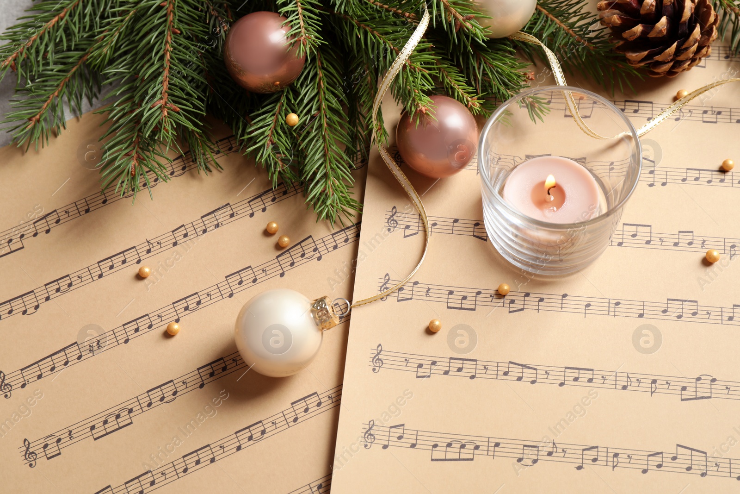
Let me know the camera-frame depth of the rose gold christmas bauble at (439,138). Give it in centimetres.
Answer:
About 31.7cm from the camera.
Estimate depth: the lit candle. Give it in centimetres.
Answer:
Roughly 31.9cm.
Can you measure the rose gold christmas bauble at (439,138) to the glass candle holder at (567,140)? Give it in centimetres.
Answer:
The distance is about 6.1cm.
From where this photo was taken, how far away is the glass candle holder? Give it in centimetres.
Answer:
Close to 33.5cm.
